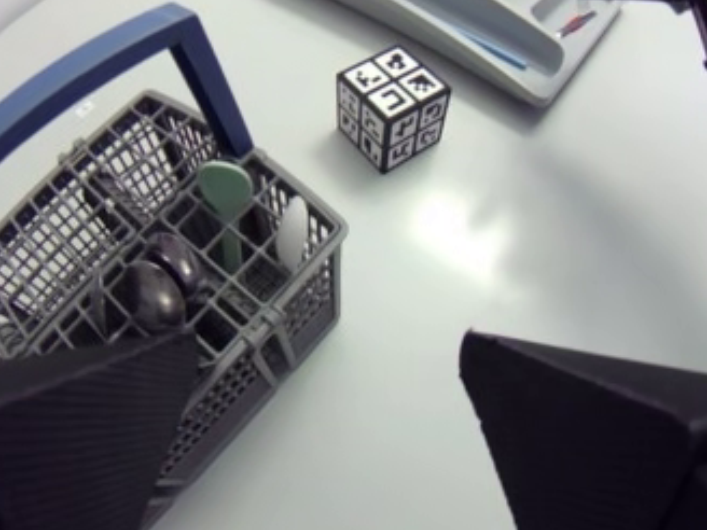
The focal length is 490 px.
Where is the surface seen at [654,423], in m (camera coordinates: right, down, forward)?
(0.037, 0.021, 0.050)

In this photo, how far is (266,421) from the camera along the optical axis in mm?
291

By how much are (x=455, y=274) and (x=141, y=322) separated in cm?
21.5

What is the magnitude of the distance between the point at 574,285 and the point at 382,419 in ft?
0.547

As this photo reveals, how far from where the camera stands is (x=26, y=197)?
21.6cm

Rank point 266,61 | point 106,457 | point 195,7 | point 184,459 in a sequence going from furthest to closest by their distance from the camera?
point 195,7 > point 266,61 > point 184,459 > point 106,457

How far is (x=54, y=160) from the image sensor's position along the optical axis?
0.373 meters

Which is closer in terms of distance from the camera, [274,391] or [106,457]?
[106,457]

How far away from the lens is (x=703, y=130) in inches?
15.72

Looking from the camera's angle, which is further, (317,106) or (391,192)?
(317,106)

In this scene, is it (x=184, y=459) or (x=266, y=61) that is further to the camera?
(x=266, y=61)

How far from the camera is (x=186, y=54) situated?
0.162m

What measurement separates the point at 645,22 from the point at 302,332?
1.794ft

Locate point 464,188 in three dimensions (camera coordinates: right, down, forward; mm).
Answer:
(85, -57, 363)

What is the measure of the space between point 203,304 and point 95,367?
0.136m

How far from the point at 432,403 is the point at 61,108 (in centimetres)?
25.9

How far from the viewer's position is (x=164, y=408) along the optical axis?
8.8 centimetres

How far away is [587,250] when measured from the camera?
1.122ft

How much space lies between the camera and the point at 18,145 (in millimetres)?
120

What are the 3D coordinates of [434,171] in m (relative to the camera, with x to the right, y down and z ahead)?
(0.063, -0.072, 0.369)

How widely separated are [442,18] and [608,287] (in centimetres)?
30.7

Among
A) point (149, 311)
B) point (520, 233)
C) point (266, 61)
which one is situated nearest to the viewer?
point (149, 311)

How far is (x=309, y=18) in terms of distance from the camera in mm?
447
